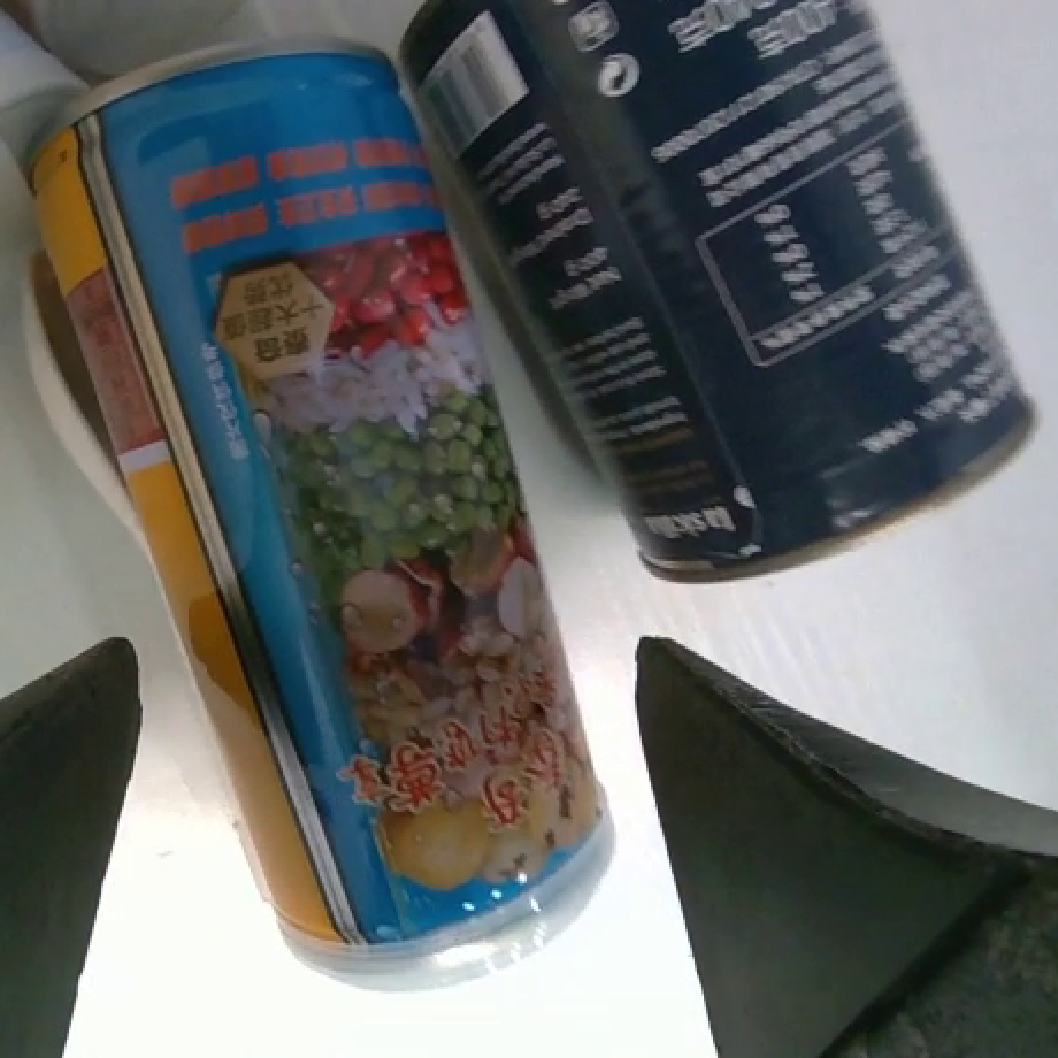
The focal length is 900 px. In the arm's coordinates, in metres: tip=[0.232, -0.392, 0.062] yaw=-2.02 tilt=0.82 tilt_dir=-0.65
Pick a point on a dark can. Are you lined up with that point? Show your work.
Dark can: at (737, 277)
Spot straight below the gripper: (384, 665)
Offset right in the image ~ 0.050 m
Offset up in the image ~ 0.061 m
Image right, in the arm's axes = (cos(yaw), sin(yaw)) = (cos(-2.02), sin(-2.02)) = (-0.434, -0.901)
Image up, in the arm's axes = (-sin(yaw), cos(yaw)) = (0.901, -0.434)
Move = offset right * image right + offset up * image up = 0.050 * (-0.434, -0.901) + 0.061 * (0.901, -0.434) = (0.033, -0.072) m
Goal = tip + move = (0.232, -0.392) + (0.033, -0.072) = (0.265, -0.464) m
Distance to move = sqrt(0.033**2 + (-0.072)**2) = 0.079 m
Lined up (within 0.02 m)? 0.079 >= 0.02, so no
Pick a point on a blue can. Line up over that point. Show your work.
Blue can: at (369, 507)
Spot straight below the gripper: (384, 665)
Offset right in the image ~ -0.005 m
Offset up in the image ~ 0.026 m
Image right, in the arm's axes = (cos(yaw), sin(yaw)) = (cos(-2.02), sin(-2.02)) = (-0.434, -0.901)
Image up, in the arm's axes = (-sin(yaw), cos(yaw)) = (0.901, -0.434)
Move = offset right * image right + offset up * image up = -0.005 * (-0.434, -0.901) + 0.026 * (0.901, -0.434) = (0.026, -0.007) m
Goal = tip + move = (0.232, -0.392) + (0.026, -0.007) = (0.258, -0.399) m
Distance to move = sqrt(0.026**2 + (-0.007)**2) = 0.027 m
Lined up already (within 0.02 m)? 0.027 >= 0.02, so no
